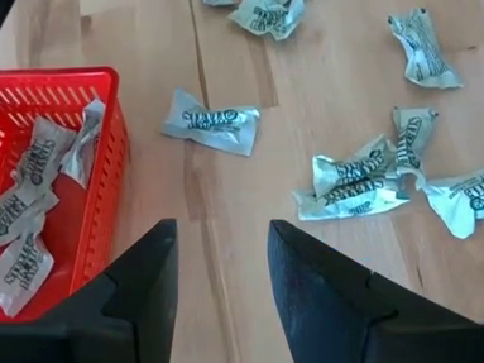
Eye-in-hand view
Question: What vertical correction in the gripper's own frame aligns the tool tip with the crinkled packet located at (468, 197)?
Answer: 0.030 m down

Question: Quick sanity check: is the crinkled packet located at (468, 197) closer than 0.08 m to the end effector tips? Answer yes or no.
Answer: no

